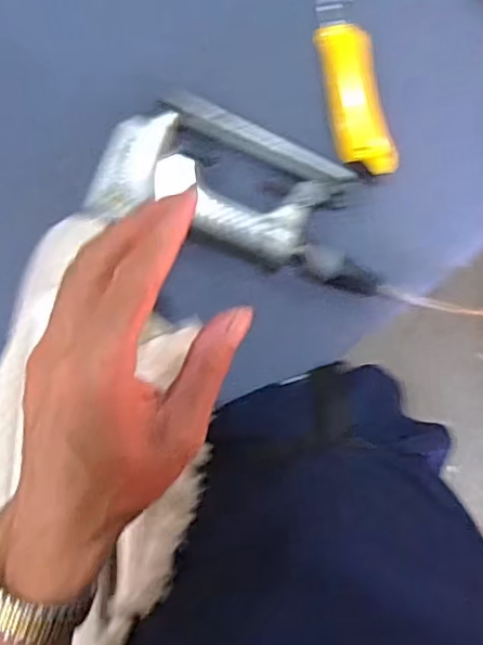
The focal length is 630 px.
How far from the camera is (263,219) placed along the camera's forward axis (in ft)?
1.737

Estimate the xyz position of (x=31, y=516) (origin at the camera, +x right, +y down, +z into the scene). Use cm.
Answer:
(-8.5, 7.8, 27.7)

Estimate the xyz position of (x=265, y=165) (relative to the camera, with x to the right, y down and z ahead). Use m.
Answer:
(0.022, -0.138, 0.538)

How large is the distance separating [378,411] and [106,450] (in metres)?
0.285

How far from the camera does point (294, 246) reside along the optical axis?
533 millimetres

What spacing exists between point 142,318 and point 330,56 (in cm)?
36.3

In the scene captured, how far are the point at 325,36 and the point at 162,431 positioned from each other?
0.392 meters

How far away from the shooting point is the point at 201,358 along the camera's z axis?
283mm

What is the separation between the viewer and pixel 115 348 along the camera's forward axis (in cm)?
25.6

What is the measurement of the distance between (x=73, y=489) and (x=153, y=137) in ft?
1.077

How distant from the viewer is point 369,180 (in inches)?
21.23

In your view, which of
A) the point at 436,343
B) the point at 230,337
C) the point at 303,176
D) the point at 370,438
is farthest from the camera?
the point at 436,343

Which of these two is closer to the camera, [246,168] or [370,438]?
[370,438]

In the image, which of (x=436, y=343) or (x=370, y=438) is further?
(x=436, y=343)

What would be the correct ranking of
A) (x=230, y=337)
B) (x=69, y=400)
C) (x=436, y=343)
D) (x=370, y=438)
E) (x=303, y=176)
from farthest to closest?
(x=436, y=343)
(x=303, y=176)
(x=370, y=438)
(x=230, y=337)
(x=69, y=400)

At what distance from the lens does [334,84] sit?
0.527m

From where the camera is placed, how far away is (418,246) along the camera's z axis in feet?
1.969

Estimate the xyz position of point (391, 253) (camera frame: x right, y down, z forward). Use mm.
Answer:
(146, -68, 596)

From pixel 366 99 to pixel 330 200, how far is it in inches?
3.73

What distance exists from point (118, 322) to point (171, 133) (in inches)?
11.87

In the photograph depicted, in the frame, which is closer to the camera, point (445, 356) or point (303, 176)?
point (303, 176)

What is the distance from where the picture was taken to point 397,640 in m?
0.283

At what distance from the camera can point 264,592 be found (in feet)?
1.124
